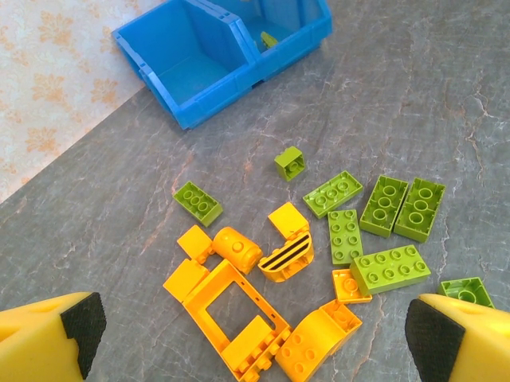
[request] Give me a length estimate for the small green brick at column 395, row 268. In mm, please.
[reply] 65
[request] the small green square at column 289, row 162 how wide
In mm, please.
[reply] 37
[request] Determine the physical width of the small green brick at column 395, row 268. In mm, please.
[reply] 35
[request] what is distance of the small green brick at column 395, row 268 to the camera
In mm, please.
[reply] 291
